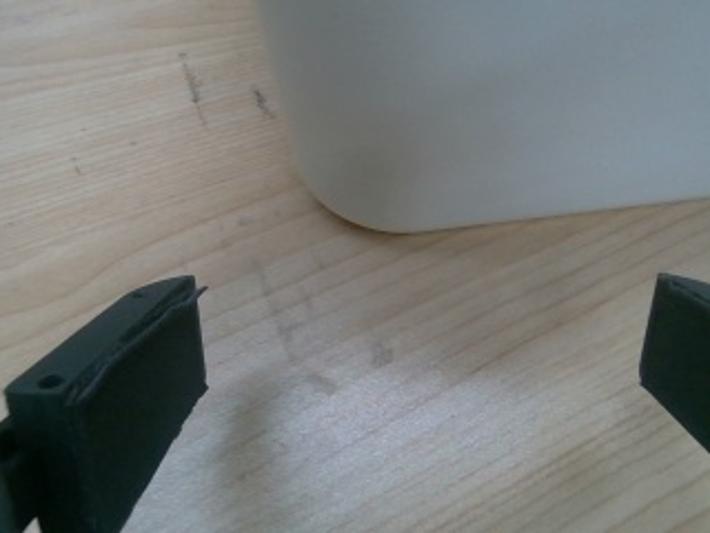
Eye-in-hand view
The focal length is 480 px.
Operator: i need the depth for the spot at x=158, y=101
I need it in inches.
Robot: 6.7 inches
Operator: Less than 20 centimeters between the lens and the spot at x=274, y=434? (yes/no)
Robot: yes
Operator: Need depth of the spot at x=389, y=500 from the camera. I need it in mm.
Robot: 105 millimeters
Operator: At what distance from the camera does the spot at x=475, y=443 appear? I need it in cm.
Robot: 11.1 centimeters
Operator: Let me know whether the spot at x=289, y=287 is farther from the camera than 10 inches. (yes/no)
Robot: no
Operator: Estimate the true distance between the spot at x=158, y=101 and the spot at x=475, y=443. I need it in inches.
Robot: 6.0 inches
